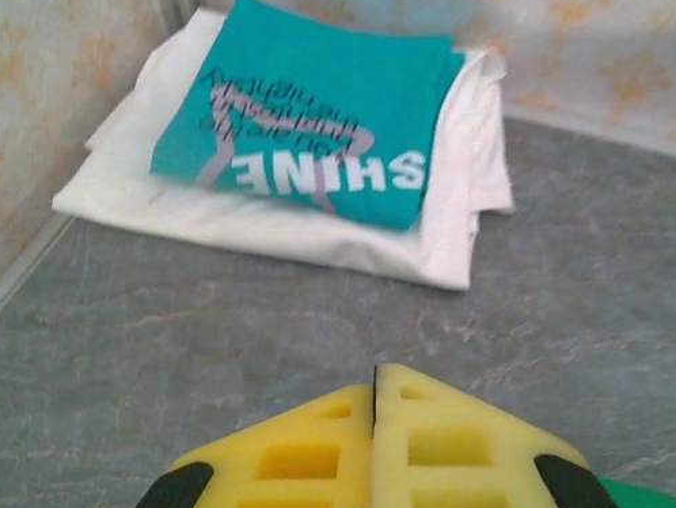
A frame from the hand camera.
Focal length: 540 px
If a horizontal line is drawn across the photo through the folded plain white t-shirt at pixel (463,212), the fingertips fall below it.
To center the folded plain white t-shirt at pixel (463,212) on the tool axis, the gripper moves 6.3 cm right and 10.4 cm down.
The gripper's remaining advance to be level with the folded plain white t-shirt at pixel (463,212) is 27.3 cm.
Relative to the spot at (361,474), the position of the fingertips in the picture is higher.
